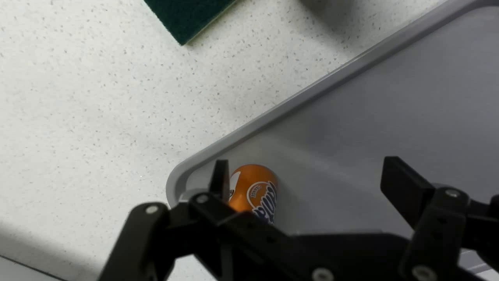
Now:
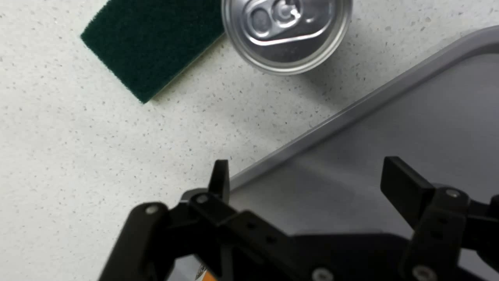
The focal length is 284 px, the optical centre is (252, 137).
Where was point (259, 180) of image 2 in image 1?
[278, 123]
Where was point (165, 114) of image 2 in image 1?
[198, 59]
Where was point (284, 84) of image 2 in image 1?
[307, 32]
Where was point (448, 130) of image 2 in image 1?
[450, 78]
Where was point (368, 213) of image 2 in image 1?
[375, 157]
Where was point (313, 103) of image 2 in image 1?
[332, 50]
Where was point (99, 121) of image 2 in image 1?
[137, 64]
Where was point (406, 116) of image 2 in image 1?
[414, 64]
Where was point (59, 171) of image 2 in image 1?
[96, 112]
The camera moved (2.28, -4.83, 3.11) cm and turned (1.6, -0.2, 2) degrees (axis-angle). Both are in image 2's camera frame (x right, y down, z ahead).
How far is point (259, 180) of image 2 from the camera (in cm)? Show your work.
Match in image 1: (278, 123)
Lens distortion: small
Corrected for the turn = (278, 123) rotated by (-1.6, 0.2, -2) degrees = (279, 130)
Parallax in y = 130 - 180 = -50 px
Pixels from centre = 130 - 137 = -7 px
Depth = (focal length * move down - pixels from centre * move ahead) / parallax = (284 * (-4.83) - (-7) * 3.11) / (-50) = (-1371.72 - (-21.77)) / (-50) = -1349.95 / (-50) = 27.0 cm
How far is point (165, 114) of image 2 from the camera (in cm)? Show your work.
Match in image 1: (198, 59)
Lens distortion: small
Corrected for the turn = (198, 59) rotated by (-1.6, 0.2, -2) degrees = (197, 69)
Parallax in y = 69 - 114 = -45 px
Pixels from centre = 69 - 137 = -68 px
Depth = (focal length * move down - pixels from centre * move ahead) / parallax = (284 * (-4.83) - (-68) * 3.11) / (-45) = (-1371.72 - (-211.48)) / (-45) = -1160.24 / (-45) = 25.8 cm
